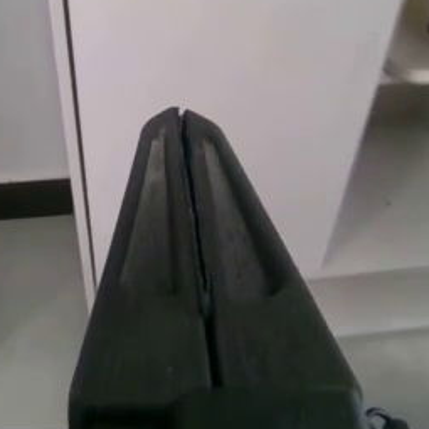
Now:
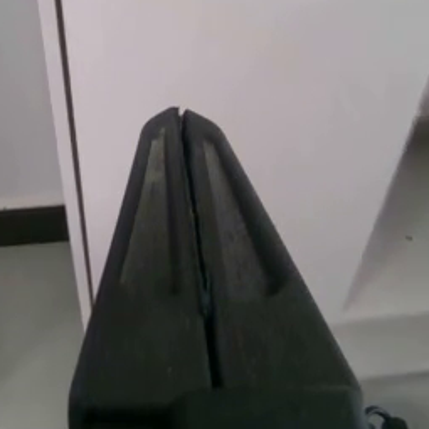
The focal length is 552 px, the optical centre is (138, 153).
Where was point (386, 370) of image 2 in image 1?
[366, 329]
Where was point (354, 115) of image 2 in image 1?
[323, 75]
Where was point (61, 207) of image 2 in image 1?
[66, 182]
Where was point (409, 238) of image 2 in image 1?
[388, 203]
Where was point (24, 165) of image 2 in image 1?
[29, 141]
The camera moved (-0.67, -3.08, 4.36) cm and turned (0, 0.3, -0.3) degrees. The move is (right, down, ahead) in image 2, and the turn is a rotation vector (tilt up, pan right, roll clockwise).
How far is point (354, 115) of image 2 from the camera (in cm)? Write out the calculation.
Match in image 1: (323, 75)
Lens distortion: small
Without the rotation = (323, 75) rotated by (0, -0.3, 0.3) degrees = (320, 76)
Parallax in y = 76 - 115 = -39 px
Pixels from centre = 76 - 153 = -77 px
Depth = (focal length * move down - pixels from centre * move ahead) / parallax = (552 * (-3.08) - (-77) * 4.36) / (-39) = (-1700.16 - (-335.72)) / (-39) = -1364.44 / (-39) = 35.0 cm
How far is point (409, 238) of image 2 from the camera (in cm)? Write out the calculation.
Match in image 1: (388, 203)
Lens distortion: small
Without the rotation = (388, 203) rotated by (0, -0.3, 0.3) degrees = (384, 204)
Parallax in y = 204 - 238 = -34 px
Pixels from centre = 204 - 153 = 51 px
Depth = (focal length * move down - pixels from centre * move ahead) / parallax = (552 * (-3.08) - 51 * 4.36) / (-34) = (-1700.16 - 222.36) / (-34) = -1922.52 / (-34) = 56.5 cm
